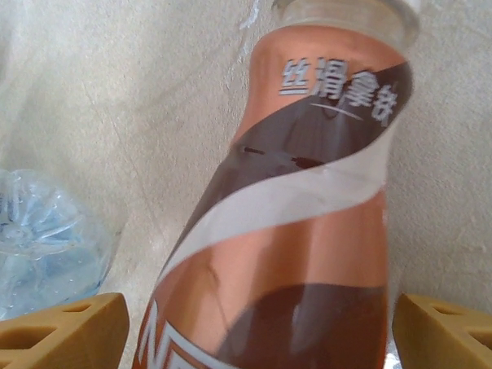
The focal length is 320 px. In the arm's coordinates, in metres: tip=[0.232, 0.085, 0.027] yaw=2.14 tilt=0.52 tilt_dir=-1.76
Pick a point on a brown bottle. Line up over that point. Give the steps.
Brown bottle: pixel (269, 301)
Spot straight below the gripper: (261, 309)
Gap right in the picture ≈ 0.015 m
Gap up in the picture ≈ 0.019 m
Picture right, in the arm's axes = (cos(yaw), sin(yaw)) = (cos(2.14), sin(2.14)) = (-0.539, 0.842)
Picture up, in the arm's axes = (-sin(yaw), cos(yaw)) = (-0.842, -0.539)
Move = gap right × picture right + gap up × picture up = 0.015 × (-0.539, 0.842) + 0.019 × (-0.842, -0.539) = (-0.024, 0.002) m
New position = tip + move = (0.232, 0.085) + (-0.024, 0.002) = (0.208, 0.087) m
Distance to move = √((-0.024)² + 0.002²) = 0.024 m
Lined up before moving (within 0.02 m)? 0.024 ≥ 0.02, so no
